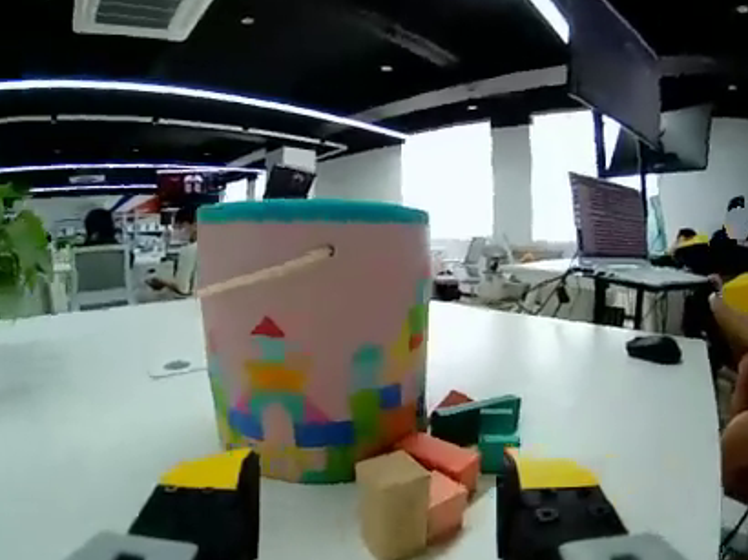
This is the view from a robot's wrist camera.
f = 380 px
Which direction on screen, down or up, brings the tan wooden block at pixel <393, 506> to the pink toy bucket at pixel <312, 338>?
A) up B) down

A

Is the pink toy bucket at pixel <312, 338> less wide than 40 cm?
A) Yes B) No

A

